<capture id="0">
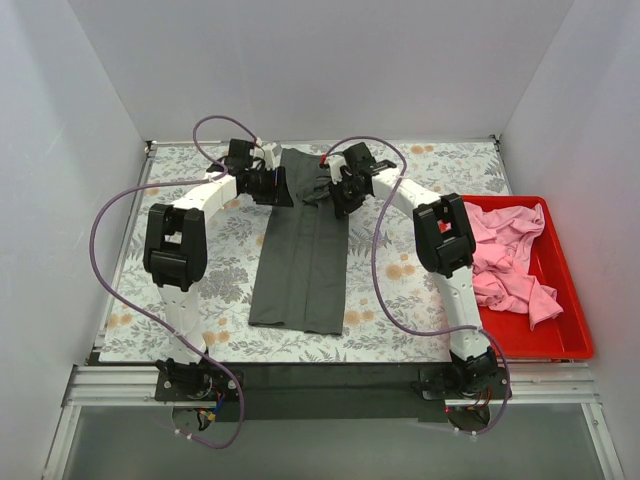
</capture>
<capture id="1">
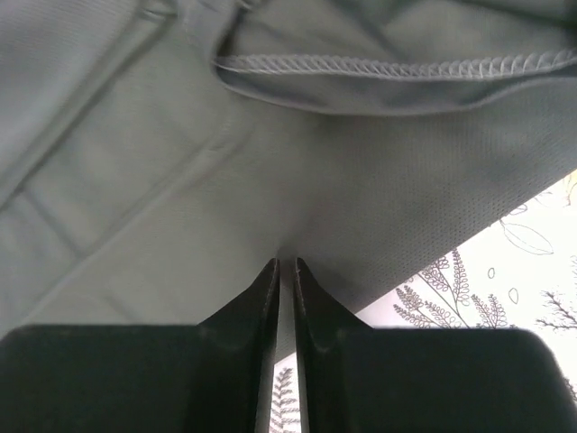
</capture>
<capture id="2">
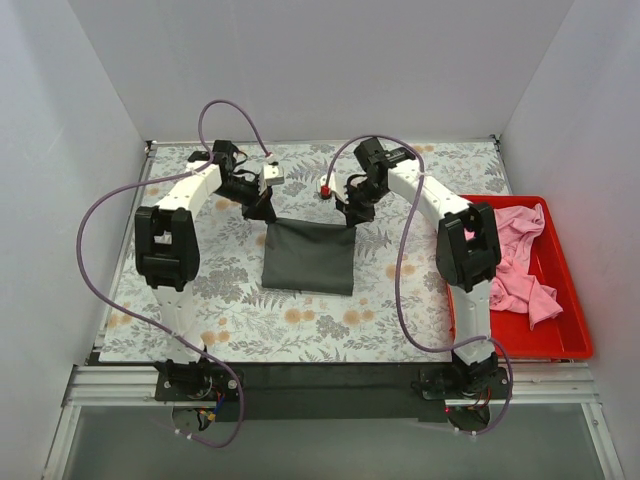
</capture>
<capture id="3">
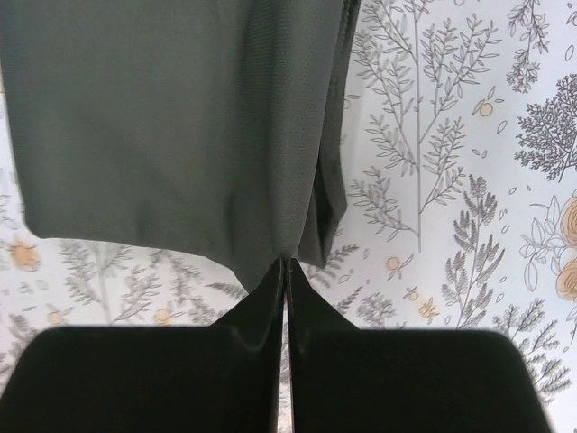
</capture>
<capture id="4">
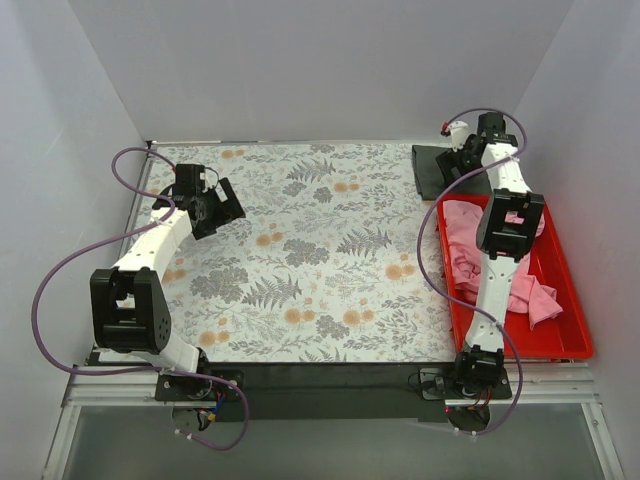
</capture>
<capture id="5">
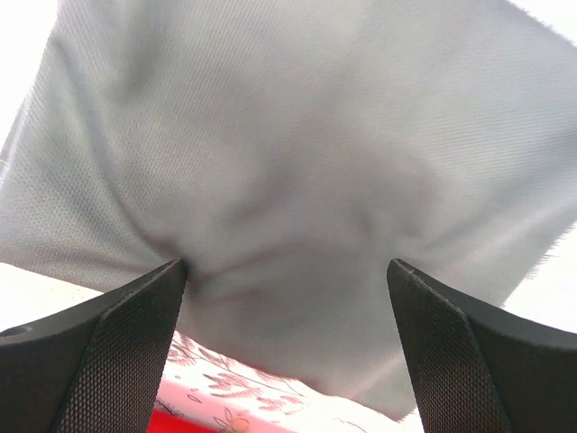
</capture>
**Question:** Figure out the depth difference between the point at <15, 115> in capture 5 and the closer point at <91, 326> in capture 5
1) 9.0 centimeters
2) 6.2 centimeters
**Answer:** 2) 6.2 centimeters

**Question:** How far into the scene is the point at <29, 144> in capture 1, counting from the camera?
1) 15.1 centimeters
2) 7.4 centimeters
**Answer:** 1) 15.1 centimeters

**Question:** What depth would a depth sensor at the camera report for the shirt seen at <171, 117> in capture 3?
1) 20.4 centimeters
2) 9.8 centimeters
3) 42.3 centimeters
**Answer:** 1) 20.4 centimeters

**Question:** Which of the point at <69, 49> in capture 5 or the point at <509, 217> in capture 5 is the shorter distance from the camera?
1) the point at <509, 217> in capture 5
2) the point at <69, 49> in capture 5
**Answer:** 2) the point at <69, 49> in capture 5

